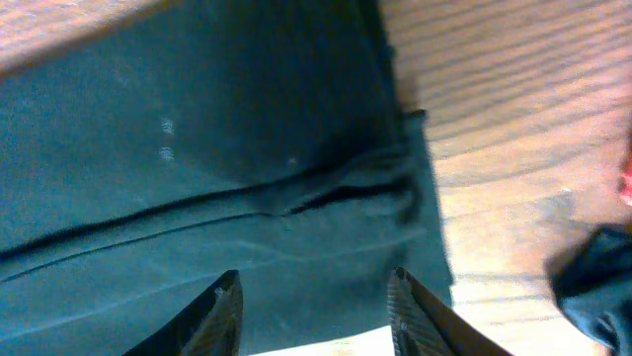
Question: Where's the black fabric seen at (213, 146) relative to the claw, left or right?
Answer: Left, judging by the image.

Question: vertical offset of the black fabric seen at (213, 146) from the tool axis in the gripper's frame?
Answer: Offset is 2.8 cm up.

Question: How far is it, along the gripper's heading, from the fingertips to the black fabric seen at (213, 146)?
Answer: Close to 5.2 cm.

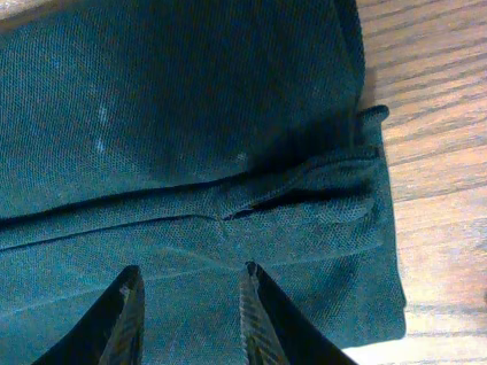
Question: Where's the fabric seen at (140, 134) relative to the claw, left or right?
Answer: Left, judging by the image.

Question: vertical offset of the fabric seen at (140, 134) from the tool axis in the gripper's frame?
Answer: Offset is 2.4 cm up.

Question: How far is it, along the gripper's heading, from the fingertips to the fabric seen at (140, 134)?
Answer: Close to 5.1 cm.

